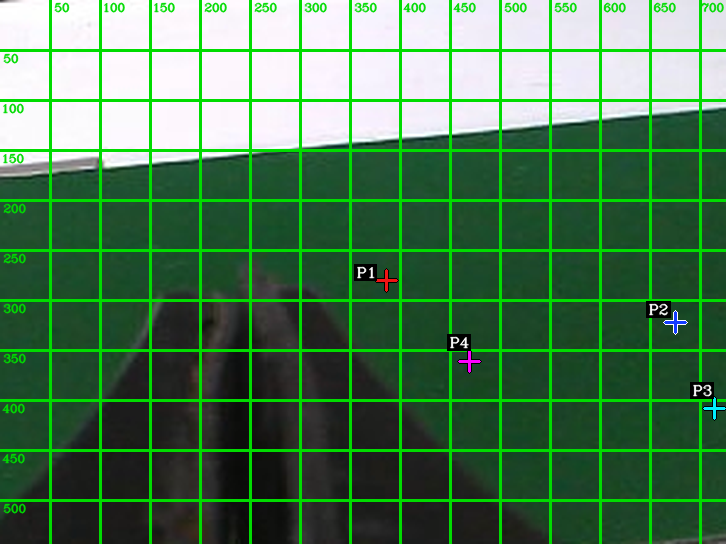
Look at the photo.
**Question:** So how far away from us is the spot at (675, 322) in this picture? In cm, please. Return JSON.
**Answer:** {"answer_cm": 36.6}

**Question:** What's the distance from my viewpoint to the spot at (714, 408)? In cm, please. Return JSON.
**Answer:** {"answer_cm": 34.8}

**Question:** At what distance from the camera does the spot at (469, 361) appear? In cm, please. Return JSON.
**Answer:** {"answer_cm": 35.5}

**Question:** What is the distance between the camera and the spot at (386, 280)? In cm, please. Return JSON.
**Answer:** {"answer_cm": 37.2}

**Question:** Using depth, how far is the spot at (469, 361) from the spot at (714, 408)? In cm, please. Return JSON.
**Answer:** {"answer_cm": 6.5}

